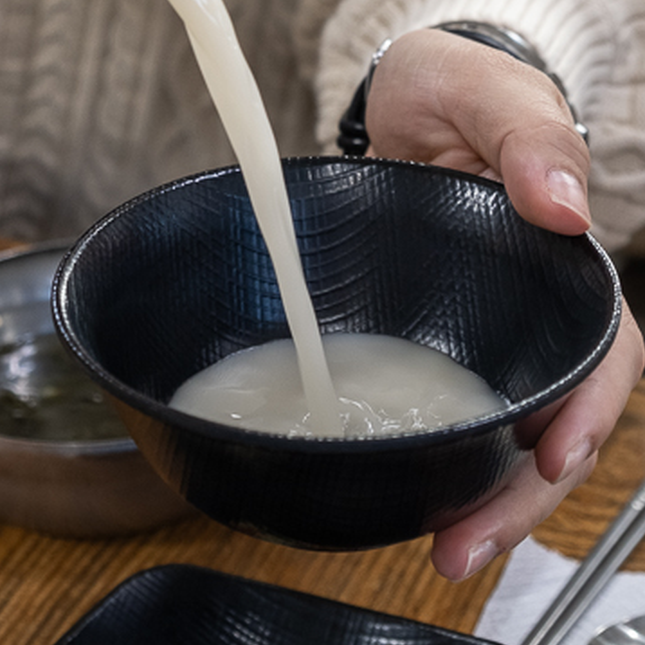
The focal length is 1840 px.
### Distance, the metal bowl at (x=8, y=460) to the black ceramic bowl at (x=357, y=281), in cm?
10.3 centimeters

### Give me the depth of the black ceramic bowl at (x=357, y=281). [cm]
46.1 centimeters

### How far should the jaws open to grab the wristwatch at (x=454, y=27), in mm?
60 millimeters

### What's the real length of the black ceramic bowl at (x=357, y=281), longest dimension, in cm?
12.9 centimeters

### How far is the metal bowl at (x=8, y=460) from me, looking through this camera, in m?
0.476 meters

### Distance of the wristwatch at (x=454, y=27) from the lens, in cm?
54.9 centimeters

